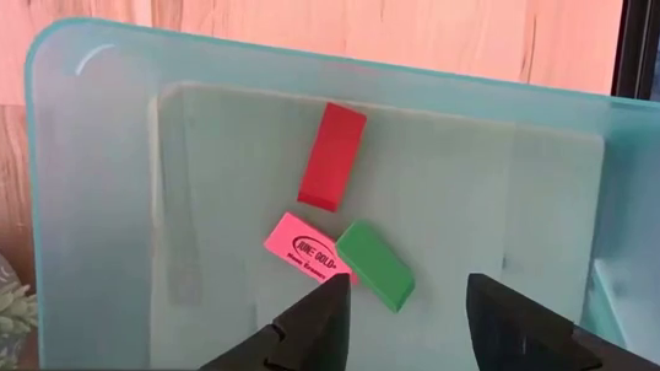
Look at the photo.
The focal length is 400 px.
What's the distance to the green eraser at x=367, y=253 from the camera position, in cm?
20.2 centimetres.
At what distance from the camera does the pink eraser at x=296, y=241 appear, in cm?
19.8 centimetres.
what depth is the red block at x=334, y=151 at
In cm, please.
19.3 centimetres.
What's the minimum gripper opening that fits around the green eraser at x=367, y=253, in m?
0.021 metres.
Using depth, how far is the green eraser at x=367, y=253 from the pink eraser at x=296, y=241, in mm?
36 millimetres.
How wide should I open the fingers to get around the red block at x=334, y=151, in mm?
21 millimetres.
